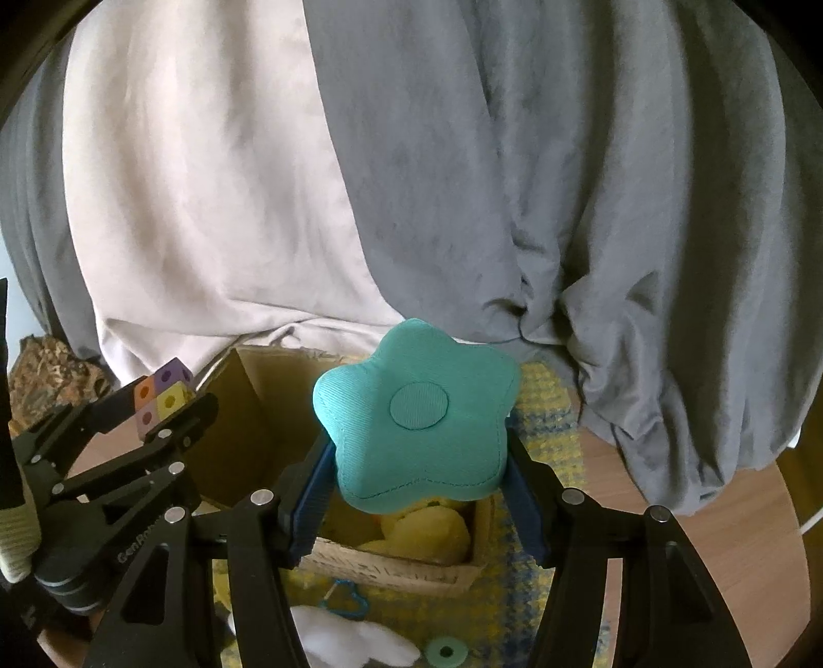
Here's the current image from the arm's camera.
Q: From this photo, how wide is the teal star-shaped cushion? (Unit: centimetres) Number only.
A: 6.7
Q: Which one is deeper in the image, the teal star-shaped cushion or the cardboard box?
A: cardboard box
Q: Report the point-to-point distance between the teal star-shaped cushion at (412, 418) and the cardboard box at (267, 425). (Unit: centimetres) Number only.
A: 27.9
